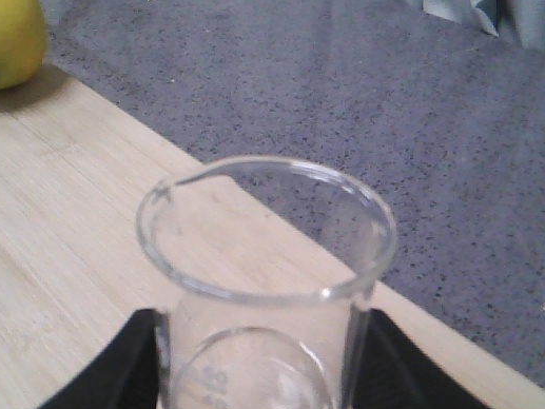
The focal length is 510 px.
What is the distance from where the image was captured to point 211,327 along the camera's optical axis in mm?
105

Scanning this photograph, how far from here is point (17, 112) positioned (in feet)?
0.933

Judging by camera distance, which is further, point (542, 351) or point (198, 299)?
point (542, 351)

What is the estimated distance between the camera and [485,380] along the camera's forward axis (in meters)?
0.169

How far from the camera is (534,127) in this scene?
33.9cm

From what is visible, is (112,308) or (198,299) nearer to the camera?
(198,299)

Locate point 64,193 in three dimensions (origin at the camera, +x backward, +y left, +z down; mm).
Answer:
(-233, 94, -5)

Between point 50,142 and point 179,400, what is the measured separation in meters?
0.187

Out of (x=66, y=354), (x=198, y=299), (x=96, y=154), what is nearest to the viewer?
(x=198, y=299)

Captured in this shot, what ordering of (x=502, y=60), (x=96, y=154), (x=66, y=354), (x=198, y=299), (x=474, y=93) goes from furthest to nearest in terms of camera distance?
(x=502, y=60) → (x=474, y=93) → (x=96, y=154) → (x=66, y=354) → (x=198, y=299)

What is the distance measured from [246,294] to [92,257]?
0.408 ft

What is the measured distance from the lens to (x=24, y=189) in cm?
23.4

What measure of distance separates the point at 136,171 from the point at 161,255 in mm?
142

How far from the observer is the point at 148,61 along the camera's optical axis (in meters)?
0.386

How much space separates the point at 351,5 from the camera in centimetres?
50.3

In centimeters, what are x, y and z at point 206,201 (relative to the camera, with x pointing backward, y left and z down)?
(-15.3, 2.0, -0.1)

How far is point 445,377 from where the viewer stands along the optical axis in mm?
87

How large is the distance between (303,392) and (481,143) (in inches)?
9.74

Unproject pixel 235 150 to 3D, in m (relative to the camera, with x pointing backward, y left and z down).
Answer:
(-0.301, 0.022, -0.032)

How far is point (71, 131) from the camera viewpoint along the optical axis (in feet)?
0.896

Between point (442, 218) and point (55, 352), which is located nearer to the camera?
point (55, 352)

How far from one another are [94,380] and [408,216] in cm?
20.5

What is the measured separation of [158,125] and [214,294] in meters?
0.236
